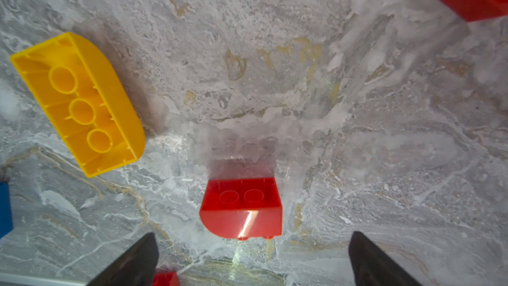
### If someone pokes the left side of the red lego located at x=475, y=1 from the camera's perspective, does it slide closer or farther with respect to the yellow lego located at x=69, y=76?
farther

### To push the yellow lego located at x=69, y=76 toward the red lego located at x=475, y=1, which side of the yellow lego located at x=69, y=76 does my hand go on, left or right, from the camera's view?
left

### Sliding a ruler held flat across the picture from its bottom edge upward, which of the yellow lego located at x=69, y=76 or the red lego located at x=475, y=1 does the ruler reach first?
the yellow lego

